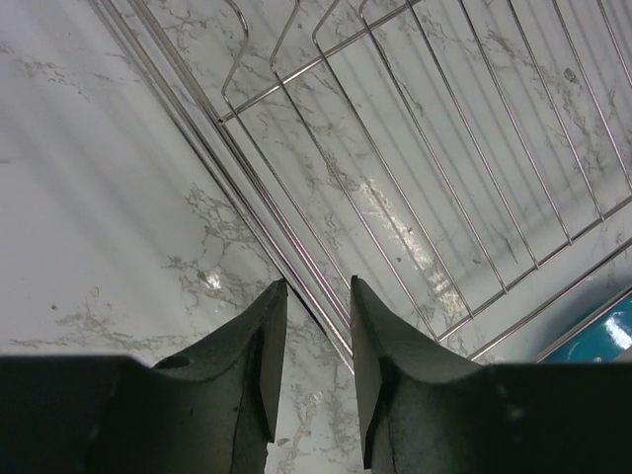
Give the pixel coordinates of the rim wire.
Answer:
[257,189]

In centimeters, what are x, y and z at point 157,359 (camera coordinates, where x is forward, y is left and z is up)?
(25.4, 10.8, -8.0)

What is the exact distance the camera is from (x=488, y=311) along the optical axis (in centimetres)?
29.6

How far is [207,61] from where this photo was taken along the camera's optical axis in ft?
0.765

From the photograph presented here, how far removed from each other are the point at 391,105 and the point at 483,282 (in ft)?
0.485

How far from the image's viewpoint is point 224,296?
10.07 inches

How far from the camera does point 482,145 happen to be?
275 mm

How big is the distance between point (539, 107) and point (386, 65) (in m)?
0.121

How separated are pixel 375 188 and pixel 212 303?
13.4 cm

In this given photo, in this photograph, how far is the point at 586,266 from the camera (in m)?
0.307

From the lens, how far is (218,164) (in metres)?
0.243

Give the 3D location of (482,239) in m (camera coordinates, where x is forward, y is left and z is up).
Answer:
(0.286, -0.119, -0.001)

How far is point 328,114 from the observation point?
25.1 centimetres

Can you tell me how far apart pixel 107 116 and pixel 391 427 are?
240mm

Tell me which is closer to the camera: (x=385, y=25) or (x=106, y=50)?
(x=106, y=50)

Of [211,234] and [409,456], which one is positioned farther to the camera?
[211,234]

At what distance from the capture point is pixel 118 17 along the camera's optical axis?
220 millimetres
